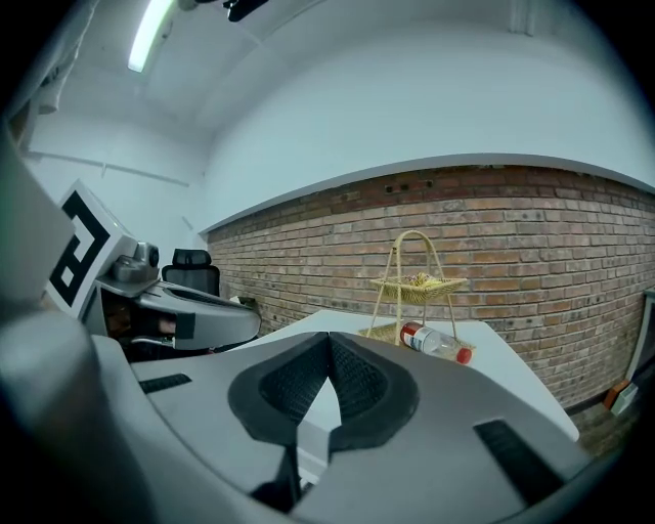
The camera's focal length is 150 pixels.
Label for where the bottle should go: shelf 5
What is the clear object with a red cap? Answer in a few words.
A plastic bottle
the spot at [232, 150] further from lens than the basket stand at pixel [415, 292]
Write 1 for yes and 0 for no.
1
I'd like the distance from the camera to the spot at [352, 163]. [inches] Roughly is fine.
26
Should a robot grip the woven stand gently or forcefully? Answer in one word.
Gently
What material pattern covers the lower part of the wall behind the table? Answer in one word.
Brick
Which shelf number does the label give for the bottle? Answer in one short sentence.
The label says the bottle goes on shelf 5.
